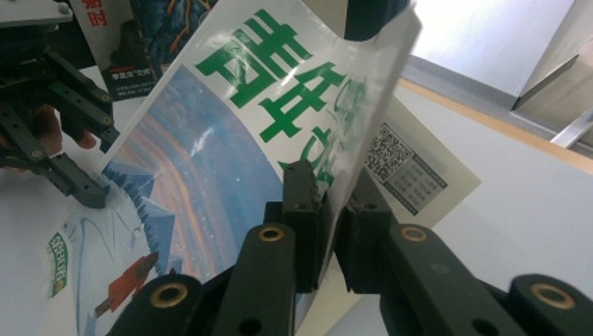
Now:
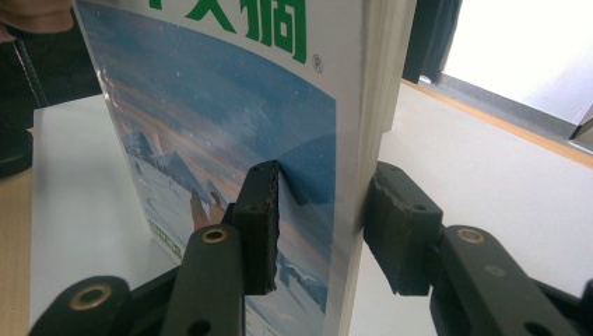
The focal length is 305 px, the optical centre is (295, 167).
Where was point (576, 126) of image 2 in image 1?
[516, 98]
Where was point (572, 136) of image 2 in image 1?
[513, 107]
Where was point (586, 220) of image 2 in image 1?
[504, 185]
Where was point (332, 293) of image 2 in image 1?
hidden
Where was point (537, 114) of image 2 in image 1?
[484, 87]
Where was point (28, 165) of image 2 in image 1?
out of view
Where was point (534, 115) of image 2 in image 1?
[481, 88]
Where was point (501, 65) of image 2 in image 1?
[451, 41]
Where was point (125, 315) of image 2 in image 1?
on the gripper
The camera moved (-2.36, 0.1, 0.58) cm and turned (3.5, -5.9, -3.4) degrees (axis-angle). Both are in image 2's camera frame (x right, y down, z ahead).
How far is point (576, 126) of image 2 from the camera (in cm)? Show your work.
Same point in image 1: (516, 98)
Lens distortion: small
Corrected for the turn = (516, 98) rotated by (-3.5, 5.9, 3.4) degrees = (569, 127)
Parallax in x = 569 − 576 = -7 px, too small to triangulate
Depth ≈ 137.4 cm
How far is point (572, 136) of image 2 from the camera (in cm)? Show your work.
Same point in image 1: (513, 107)
Lens distortion: small
Corrected for the turn = (513, 107) rotated by (-3.5, 5.9, 3.4) degrees = (565, 137)
Parallax in x = 565 − 572 = -7 px, too small to triangulate
Depth ≈ 140.3 cm
